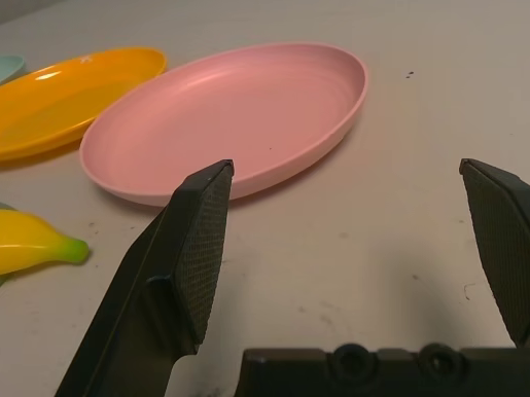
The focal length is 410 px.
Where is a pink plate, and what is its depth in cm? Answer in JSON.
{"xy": [231, 120], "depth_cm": 29.4}
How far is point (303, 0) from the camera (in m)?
0.530
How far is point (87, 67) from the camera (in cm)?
43.9
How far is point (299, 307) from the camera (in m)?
0.167
